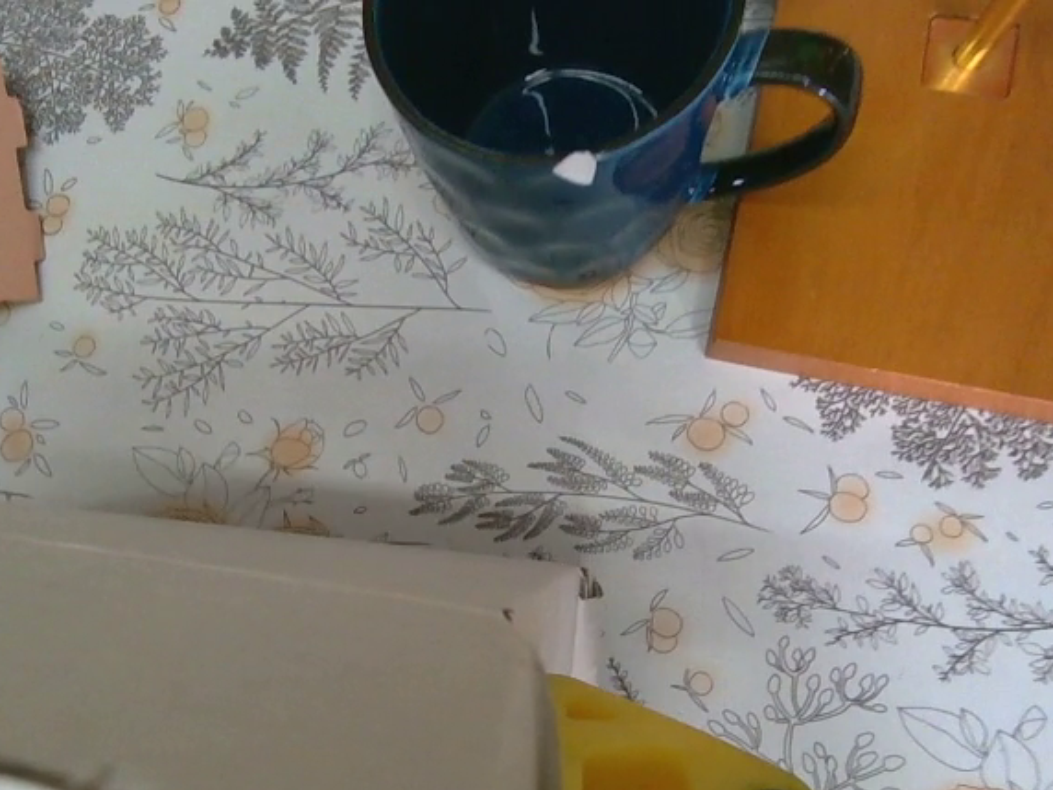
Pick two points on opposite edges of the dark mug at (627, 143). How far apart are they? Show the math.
Real size ≈ 10.8 cm
Edge pixels: (411, 143), (842, 143)
Size in the image = 842 - 411 = 431 px
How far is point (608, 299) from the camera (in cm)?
24.0
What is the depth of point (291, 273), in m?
0.254
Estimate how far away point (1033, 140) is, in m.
0.213
